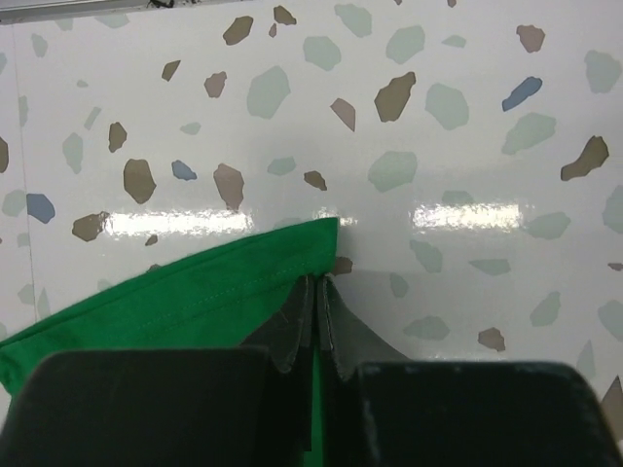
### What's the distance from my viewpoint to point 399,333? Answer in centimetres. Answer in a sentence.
Looking through the camera, point 399,333 is about 15 cm away.

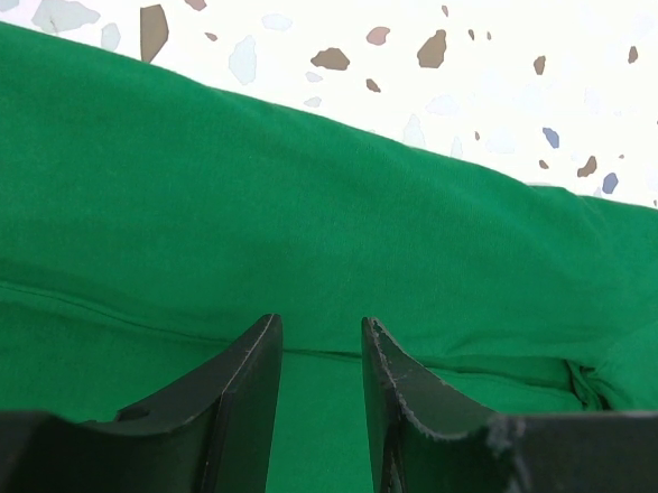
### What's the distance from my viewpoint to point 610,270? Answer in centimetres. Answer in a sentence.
Looking through the camera, point 610,270 is about 26 cm away.

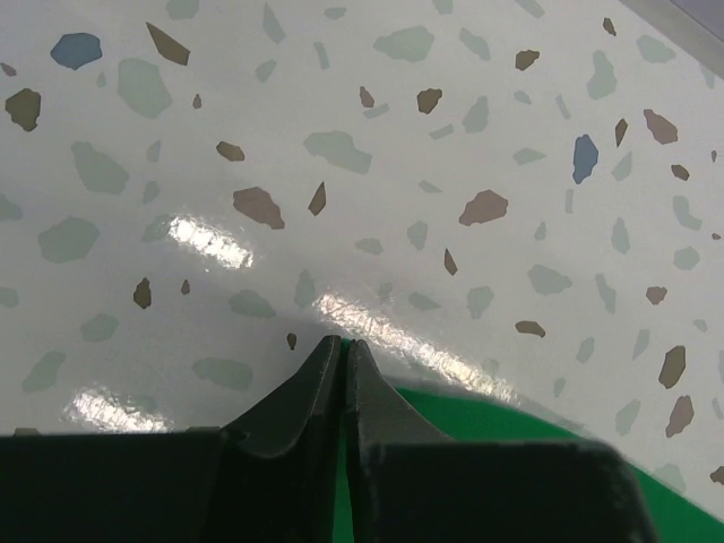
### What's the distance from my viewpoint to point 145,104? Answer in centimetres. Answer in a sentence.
Looking through the camera, point 145,104 is about 15 cm away.

